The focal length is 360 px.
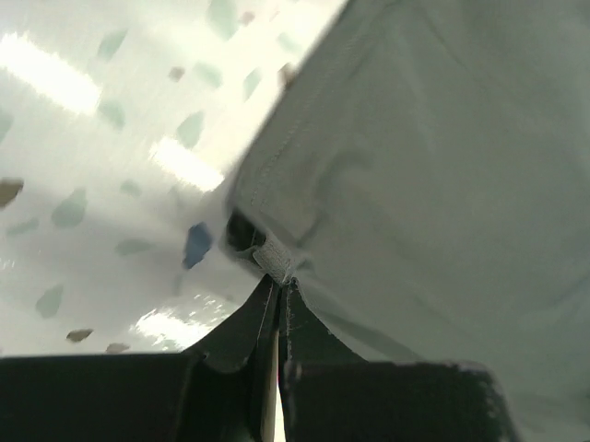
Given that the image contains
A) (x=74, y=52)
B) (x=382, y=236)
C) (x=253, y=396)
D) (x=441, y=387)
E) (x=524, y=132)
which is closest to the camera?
(x=441, y=387)

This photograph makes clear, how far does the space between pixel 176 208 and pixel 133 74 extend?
57 mm

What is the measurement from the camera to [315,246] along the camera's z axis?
190 millimetres

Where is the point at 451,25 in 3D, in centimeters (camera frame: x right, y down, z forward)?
(8.6, -11.4, 20.3)

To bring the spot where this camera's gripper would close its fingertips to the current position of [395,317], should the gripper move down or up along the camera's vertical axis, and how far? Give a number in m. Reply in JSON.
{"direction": "down", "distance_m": 0.034}

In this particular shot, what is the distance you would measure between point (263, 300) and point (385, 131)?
12.8 cm

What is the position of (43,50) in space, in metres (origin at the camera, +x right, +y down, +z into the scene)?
(-0.092, -0.062, 0.127)

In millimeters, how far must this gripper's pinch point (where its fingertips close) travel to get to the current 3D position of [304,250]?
41

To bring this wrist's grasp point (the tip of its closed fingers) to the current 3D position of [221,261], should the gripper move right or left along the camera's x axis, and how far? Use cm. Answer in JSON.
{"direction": "left", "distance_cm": 3.0}

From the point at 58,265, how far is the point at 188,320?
0.060m

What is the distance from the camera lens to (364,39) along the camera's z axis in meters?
0.186

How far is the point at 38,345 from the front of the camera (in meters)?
0.141

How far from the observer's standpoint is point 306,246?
187 mm

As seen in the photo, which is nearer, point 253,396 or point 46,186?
point 253,396

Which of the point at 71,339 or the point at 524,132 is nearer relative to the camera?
the point at 71,339

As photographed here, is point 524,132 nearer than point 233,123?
No

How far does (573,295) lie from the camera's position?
1.012 ft

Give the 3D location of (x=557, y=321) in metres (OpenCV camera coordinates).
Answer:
(0.221, 0.084, 0.306)

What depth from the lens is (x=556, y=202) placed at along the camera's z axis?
0.886ft

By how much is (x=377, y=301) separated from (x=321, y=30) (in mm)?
152

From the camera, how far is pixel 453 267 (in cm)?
23.6

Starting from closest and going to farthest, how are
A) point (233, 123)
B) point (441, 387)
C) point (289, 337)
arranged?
1. point (441, 387)
2. point (289, 337)
3. point (233, 123)

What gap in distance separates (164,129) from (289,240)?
0.253 ft

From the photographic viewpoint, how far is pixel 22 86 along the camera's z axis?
0.126 metres

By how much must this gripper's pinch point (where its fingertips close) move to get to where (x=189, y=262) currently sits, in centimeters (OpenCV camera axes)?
(-4.3, -0.6, 1.8)

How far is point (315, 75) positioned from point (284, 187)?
0.059 metres

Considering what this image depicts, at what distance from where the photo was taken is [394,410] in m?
0.030
